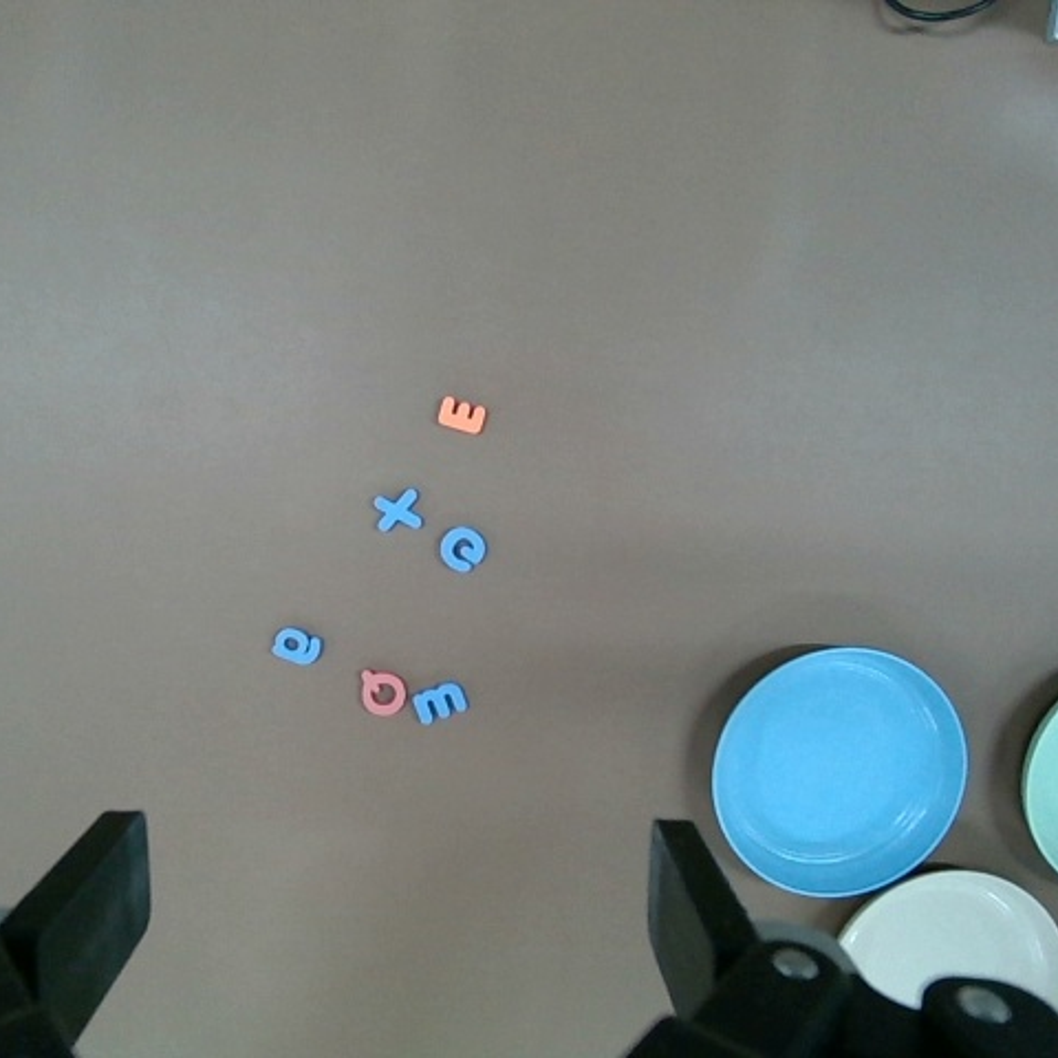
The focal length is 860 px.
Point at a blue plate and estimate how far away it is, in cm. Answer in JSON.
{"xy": [840, 754], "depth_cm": 66.2}
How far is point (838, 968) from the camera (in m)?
0.105
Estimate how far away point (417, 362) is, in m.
0.623
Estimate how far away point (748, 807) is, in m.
0.662
